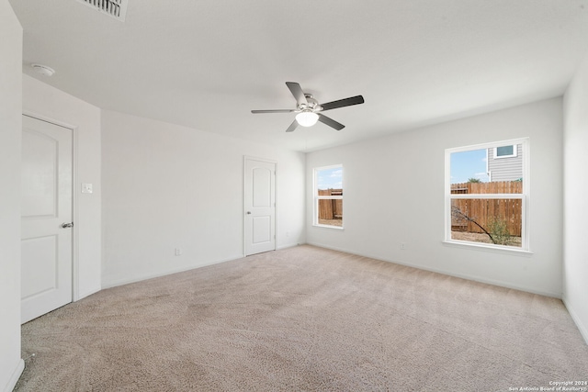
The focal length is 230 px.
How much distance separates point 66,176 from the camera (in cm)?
264

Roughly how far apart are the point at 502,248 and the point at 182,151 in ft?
16.6

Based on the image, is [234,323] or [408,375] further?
[234,323]

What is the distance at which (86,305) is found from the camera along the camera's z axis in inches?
102

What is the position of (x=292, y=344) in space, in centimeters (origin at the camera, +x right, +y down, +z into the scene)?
(-1, 126, 192)

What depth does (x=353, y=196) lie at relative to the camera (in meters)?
4.96

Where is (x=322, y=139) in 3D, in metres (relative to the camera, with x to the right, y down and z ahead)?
(0.59, -1.17, 4.63)

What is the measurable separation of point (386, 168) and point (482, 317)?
2.73m

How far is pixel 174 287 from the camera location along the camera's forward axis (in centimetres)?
309

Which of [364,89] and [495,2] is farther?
[364,89]

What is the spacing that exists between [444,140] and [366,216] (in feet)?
6.32

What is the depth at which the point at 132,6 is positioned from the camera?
144 cm

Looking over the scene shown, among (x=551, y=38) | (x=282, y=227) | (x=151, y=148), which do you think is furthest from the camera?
(x=282, y=227)

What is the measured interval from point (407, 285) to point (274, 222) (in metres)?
2.96

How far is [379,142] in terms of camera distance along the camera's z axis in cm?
449

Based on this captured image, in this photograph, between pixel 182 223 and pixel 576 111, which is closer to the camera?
pixel 576 111

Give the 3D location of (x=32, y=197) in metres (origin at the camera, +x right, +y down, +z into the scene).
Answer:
(-2.68, 0.02, 2.32)

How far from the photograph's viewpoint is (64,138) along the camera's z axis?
2.62 metres

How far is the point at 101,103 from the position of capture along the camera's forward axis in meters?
2.89

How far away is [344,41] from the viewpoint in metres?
1.76

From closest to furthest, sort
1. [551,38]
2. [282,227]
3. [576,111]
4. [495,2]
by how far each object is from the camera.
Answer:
[495,2], [551,38], [576,111], [282,227]

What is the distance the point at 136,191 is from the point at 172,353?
8.05 feet

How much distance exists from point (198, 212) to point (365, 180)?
3.32 m
